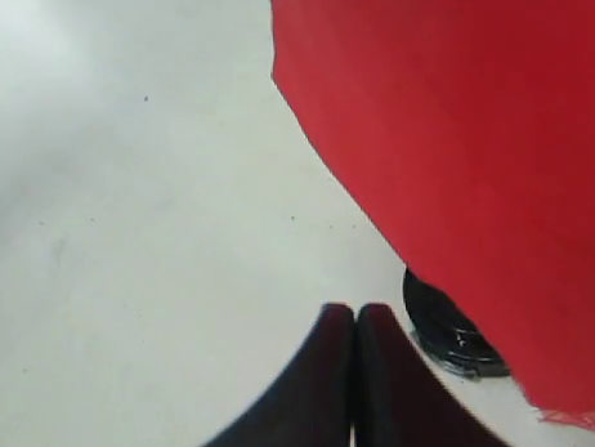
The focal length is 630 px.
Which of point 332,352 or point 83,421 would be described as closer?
point 332,352

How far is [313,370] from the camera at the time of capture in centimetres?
9.1

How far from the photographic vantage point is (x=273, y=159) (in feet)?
1.09

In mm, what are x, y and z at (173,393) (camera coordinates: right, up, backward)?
(-50, -69, -268)

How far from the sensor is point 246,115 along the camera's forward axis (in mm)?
357

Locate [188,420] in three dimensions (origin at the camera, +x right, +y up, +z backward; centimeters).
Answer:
(-4.2, -7.7, -25.9)

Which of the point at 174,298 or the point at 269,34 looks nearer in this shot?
the point at 174,298

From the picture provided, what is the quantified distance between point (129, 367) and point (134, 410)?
20 mm

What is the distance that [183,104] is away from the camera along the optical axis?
0.38m

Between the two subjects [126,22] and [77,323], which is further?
[126,22]

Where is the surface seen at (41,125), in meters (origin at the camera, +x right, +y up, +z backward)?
(-0.157, 0.061, -0.403)

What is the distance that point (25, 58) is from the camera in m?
0.45

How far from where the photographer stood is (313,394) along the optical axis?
8.4 centimetres

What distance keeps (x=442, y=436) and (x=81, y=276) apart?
274 millimetres

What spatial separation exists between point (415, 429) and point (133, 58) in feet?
1.28

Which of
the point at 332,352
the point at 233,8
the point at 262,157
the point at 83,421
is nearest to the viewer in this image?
the point at 332,352

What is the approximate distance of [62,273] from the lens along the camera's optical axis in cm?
32.4

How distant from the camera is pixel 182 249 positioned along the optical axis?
0.31 m

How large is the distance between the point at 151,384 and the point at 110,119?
18.0cm

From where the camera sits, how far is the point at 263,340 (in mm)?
270

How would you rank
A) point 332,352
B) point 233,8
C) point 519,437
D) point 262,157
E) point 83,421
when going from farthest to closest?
point 233,8
point 262,157
point 83,421
point 519,437
point 332,352

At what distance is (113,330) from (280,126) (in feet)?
0.44

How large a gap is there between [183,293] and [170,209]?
0.05 metres
